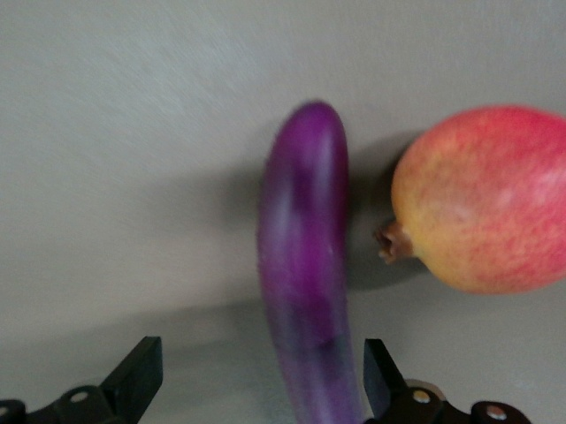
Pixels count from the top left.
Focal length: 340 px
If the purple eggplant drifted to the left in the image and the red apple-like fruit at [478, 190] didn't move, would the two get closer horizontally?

no

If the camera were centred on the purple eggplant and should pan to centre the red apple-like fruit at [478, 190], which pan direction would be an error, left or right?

left

